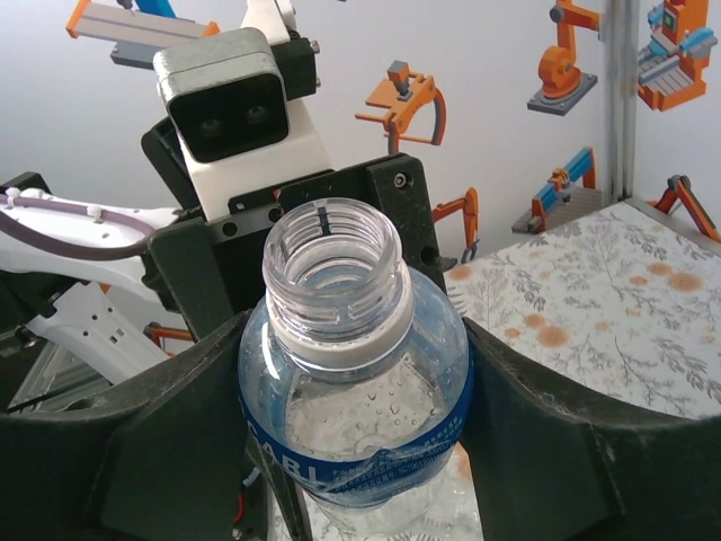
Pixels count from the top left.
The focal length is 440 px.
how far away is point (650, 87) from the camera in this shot Roughly 27.7 inches from the viewpoint.
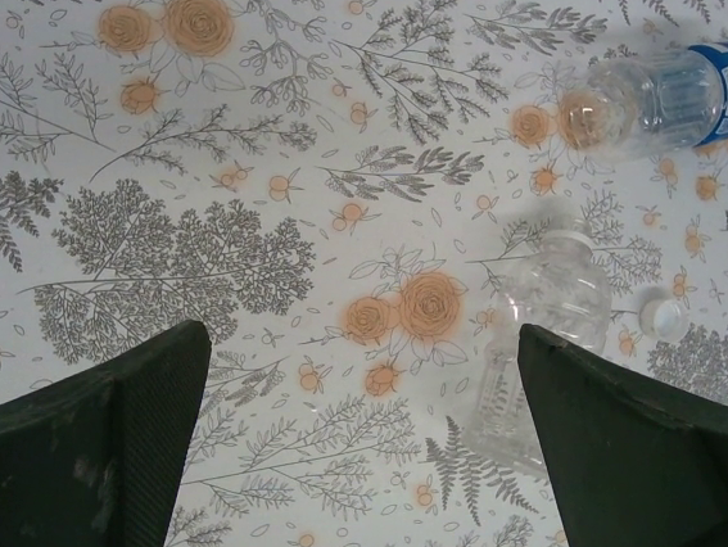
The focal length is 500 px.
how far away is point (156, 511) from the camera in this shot Roughly 4.5 inches from the viewpoint.
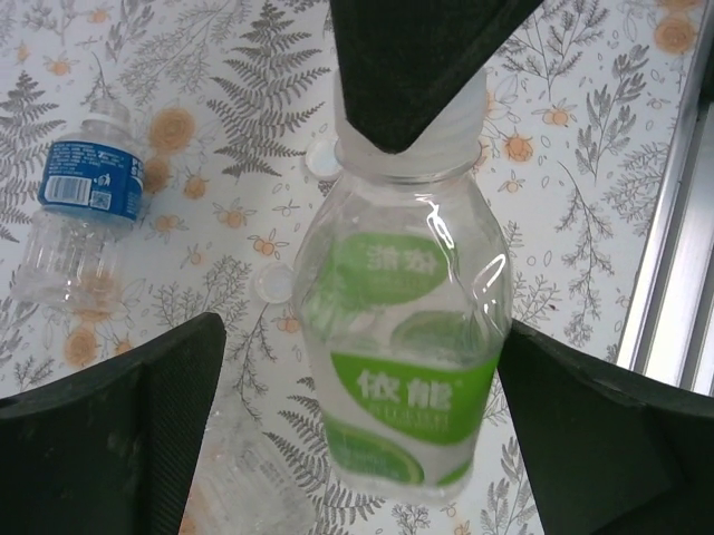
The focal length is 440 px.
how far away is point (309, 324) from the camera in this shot Roughly 4.5 inches from the viewpoint.
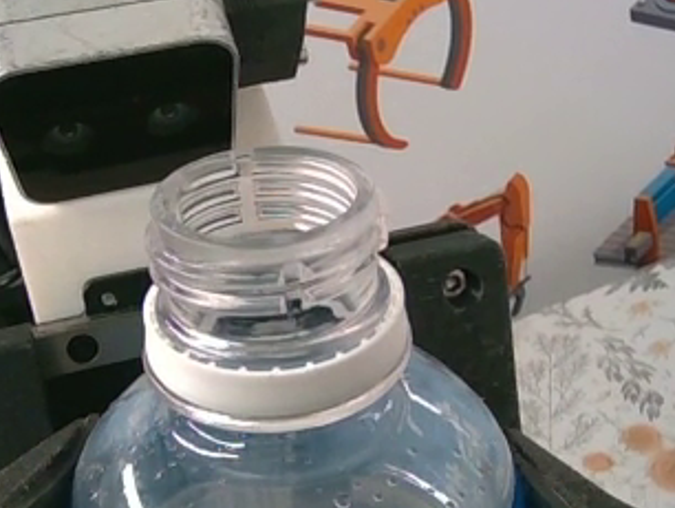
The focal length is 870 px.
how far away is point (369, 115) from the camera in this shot Roughly 29.8 inches from the viewpoint.
